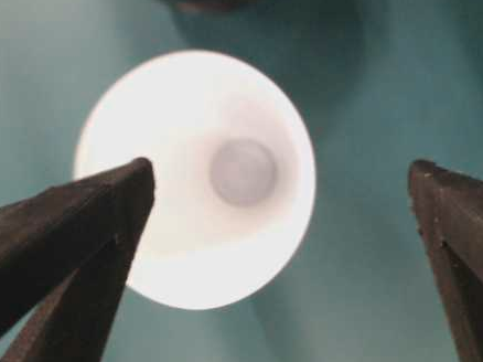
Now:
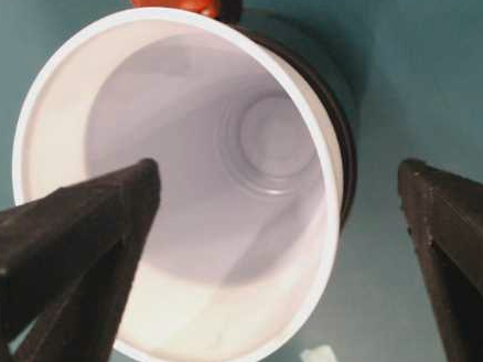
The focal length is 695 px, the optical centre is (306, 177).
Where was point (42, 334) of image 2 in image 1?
on the gripper
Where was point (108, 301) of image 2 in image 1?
on the gripper
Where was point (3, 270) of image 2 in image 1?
on the gripper
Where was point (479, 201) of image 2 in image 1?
on the gripper
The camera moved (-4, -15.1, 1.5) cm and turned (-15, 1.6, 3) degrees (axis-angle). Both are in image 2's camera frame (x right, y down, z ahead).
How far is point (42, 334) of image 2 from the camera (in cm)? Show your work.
Match in image 1: it moves with the camera, so can't triangulate
Depth by eye ≈ 9.5 cm
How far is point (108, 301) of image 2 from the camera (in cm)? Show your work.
Match in image 1: it moves with the camera, so can't triangulate
Depth by eye ≈ 10.7 cm
